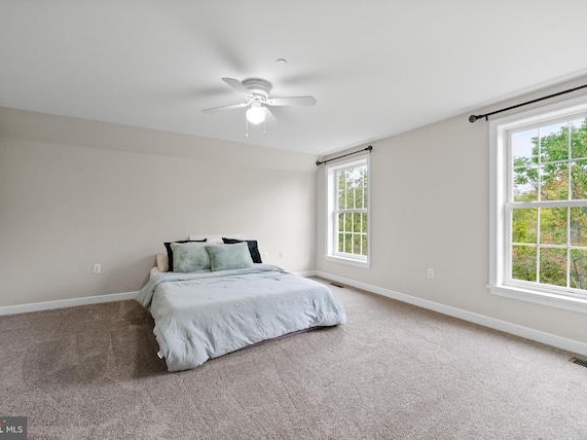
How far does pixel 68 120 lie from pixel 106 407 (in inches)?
125

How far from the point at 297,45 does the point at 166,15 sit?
0.85 metres

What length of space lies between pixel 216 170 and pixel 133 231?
60.5 inches

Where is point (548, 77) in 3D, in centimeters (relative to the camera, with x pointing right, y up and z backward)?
(216, 121, -252)

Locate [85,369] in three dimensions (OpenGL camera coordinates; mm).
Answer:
(-1546, -1111, -2092)

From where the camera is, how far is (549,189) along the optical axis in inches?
111

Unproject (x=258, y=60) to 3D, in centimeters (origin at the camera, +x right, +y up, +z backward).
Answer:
(-27, 121, -218)

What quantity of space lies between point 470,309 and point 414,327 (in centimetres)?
75

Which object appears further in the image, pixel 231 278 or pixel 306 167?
pixel 306 167

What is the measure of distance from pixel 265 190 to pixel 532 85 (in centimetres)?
365

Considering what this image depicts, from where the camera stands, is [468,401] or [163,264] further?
[163,264]

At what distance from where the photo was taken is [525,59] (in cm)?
223

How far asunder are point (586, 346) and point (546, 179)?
1.49 meters

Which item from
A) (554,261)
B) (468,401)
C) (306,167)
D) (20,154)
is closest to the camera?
(468,401)

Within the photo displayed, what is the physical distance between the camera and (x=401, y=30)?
1875mm

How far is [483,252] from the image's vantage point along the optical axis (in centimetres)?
316

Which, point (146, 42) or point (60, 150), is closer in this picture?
point (146, 42)

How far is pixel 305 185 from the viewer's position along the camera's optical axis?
219 inches

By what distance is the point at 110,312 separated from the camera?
3399 millimetres

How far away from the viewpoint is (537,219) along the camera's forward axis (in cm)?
289

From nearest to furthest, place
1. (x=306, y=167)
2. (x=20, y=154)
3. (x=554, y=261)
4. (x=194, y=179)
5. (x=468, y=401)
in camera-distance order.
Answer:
(x=468, y=401) < (x=554, y=261) < (x=20, y=154) < (x=194, y=179) < (x=306, y=167)

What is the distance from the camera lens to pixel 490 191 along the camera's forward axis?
306 centimetres

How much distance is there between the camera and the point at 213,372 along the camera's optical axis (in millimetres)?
2122
